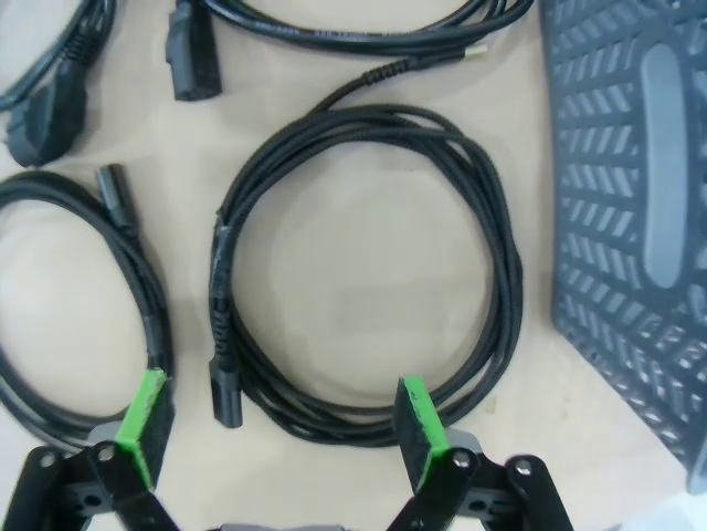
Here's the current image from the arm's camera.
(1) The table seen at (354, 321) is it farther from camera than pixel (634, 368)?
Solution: Yes.
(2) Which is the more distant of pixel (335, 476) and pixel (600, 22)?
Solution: pixel (335, 476)
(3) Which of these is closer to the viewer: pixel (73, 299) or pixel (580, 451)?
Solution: pixel (73, 299)
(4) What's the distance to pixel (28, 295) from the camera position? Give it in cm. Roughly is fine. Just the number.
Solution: 18
